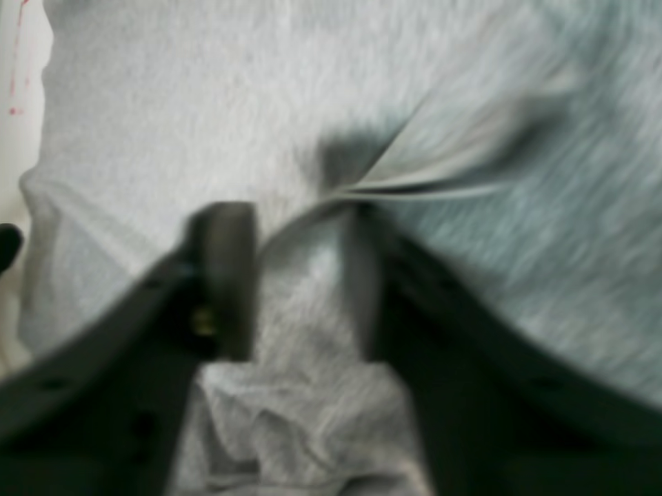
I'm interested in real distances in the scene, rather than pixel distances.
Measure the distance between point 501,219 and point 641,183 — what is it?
1.39 inches

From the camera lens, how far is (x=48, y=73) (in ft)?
1.257

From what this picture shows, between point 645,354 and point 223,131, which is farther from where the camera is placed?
point 223,131

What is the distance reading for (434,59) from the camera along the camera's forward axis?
0.445 feet

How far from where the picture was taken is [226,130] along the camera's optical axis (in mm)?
201

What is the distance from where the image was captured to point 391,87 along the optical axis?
0.145 metres

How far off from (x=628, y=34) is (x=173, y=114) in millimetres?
221

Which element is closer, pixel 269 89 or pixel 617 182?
pixel 617 182

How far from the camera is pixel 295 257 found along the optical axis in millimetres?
143

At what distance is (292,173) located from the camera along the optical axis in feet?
0.556

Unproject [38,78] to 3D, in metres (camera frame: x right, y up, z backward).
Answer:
(-0.336, 0.196, -0.407)

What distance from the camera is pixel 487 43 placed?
118mm

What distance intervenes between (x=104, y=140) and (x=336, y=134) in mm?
232

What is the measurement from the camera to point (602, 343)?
105 millimetres

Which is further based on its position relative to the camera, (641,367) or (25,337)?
(25,337)

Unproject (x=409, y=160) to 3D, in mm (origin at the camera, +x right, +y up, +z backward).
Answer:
(24, 28, -121)

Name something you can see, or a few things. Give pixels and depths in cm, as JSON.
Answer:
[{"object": "t-shirt", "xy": [169, 103], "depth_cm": 23.6}]
